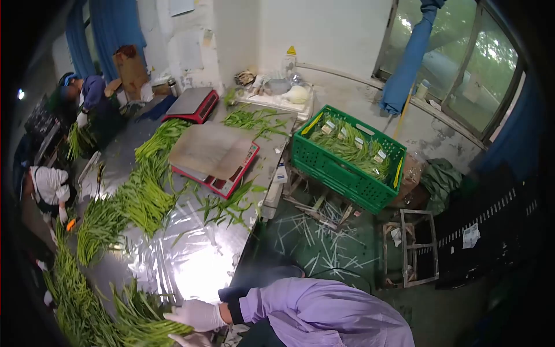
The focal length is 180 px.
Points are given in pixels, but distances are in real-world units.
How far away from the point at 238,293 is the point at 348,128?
39.70 inches

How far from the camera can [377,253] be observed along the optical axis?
50.15 inches

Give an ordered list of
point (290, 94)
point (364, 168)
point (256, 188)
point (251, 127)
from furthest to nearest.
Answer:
point (290, 94), point (251, 127), point (364, 168), point (256, 188)

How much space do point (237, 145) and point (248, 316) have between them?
2.008ft

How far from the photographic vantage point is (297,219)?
4.820ft

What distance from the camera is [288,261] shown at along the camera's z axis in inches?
48.13

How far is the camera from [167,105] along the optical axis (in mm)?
1079

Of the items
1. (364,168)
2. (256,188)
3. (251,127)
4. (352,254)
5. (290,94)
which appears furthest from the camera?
(352,254)

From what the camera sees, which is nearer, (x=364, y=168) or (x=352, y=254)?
(x=364, y=168)

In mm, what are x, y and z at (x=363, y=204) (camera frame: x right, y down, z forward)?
(462, 182, 890)

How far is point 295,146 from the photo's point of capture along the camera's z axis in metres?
0.931

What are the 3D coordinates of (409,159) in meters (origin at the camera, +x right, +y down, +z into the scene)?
(1.168, -0.106, 1.283)

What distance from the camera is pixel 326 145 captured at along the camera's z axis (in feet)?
3.060

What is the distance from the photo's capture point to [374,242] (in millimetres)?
1330

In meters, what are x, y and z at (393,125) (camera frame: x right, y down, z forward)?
(1.001, -0.399, 1.291)

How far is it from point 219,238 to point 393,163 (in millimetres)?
1037

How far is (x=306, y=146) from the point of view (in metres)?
0.900

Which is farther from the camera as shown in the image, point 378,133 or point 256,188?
point 378,133

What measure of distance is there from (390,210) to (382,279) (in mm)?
632

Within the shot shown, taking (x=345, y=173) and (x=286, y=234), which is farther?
(x=286, y=234)

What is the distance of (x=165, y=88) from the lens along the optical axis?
1.214 m

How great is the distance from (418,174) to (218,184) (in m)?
1.582

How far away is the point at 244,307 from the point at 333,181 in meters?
0.780
